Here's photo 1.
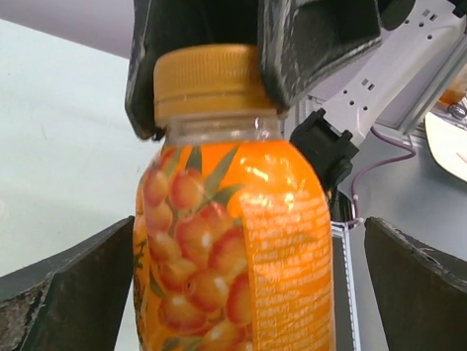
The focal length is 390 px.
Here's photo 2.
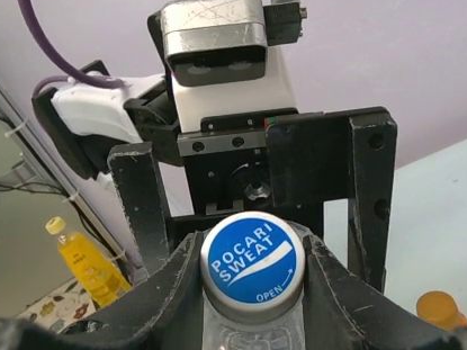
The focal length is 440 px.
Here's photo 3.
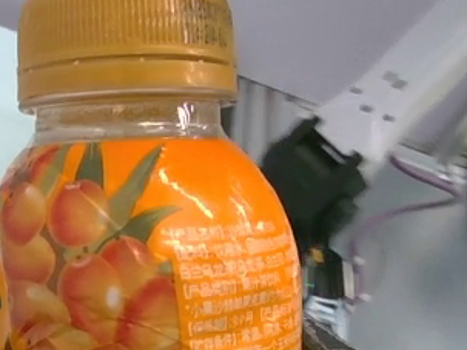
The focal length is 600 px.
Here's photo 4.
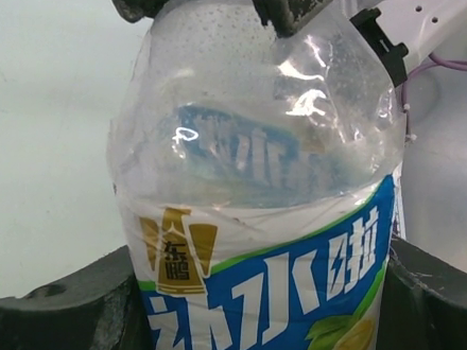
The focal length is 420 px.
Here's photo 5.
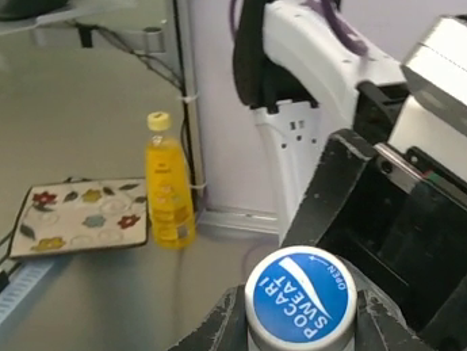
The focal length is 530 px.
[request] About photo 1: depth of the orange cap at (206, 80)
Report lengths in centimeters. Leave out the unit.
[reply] 10.4
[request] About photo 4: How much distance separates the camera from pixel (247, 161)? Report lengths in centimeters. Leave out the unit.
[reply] 7.8
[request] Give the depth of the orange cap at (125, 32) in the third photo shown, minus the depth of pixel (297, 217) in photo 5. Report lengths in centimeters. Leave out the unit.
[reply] -13.9
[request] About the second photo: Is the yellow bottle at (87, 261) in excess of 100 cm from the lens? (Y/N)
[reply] N
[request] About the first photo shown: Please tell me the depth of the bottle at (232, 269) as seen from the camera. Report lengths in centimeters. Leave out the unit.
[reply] 9.5
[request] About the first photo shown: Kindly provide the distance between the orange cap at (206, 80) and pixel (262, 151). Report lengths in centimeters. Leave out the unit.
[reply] 2.4
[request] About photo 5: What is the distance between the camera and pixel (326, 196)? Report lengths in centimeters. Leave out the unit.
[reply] 23.1
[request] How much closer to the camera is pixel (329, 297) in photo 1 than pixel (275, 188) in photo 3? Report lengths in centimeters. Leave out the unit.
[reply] 40.1
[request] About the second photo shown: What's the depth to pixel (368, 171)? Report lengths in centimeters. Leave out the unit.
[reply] 20.8
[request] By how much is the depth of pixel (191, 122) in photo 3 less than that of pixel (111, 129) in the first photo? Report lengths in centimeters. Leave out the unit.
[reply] 49.4
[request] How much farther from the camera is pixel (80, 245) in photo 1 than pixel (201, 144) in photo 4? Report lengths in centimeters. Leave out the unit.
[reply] 3.9
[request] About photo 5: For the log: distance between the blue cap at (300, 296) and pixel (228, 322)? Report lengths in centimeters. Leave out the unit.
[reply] 2.6
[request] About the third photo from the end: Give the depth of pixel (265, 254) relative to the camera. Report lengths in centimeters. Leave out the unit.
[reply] 10.4
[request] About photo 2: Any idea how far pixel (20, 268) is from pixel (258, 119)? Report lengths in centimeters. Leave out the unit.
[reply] 89.5
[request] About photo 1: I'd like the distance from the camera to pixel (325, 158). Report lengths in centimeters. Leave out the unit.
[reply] 49.0
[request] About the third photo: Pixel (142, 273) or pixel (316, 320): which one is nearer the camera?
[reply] pixel (142, 273)
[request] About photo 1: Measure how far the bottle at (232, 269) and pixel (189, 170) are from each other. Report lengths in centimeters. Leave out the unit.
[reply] 2.8
